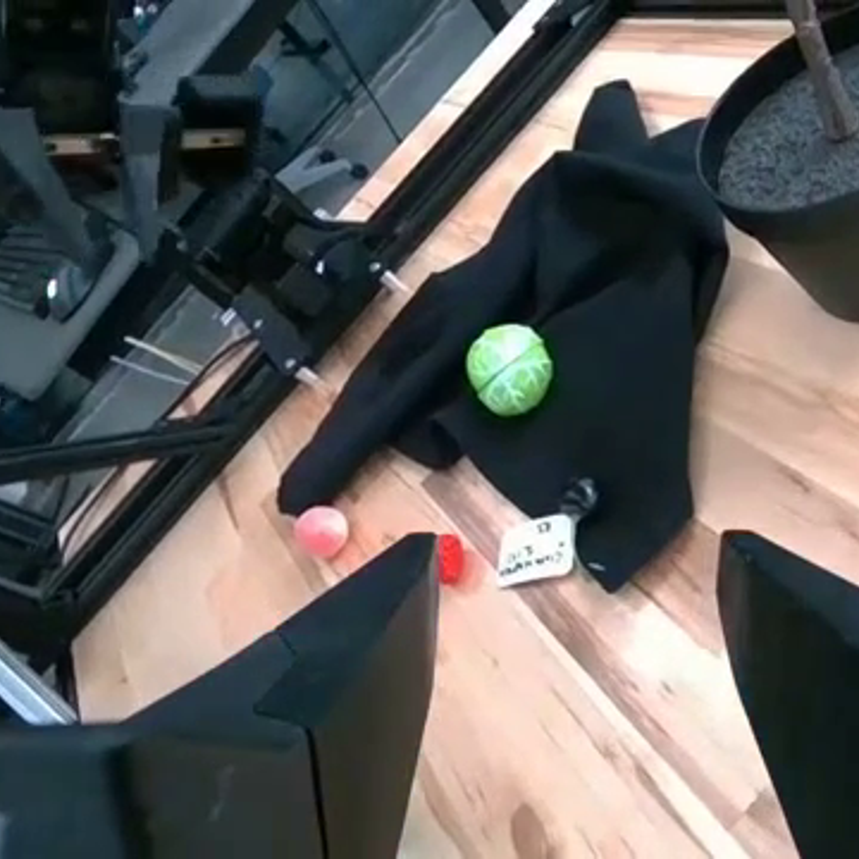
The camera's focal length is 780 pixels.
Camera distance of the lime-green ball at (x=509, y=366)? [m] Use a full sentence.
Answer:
Measured from the camera, the lime-green ball at (x=509, y=366) is 0.449 meters away.
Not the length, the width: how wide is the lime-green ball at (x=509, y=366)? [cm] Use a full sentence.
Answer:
The breadth of the lime-green ball at (x=509, y=366) is about 4.8 centimeters.
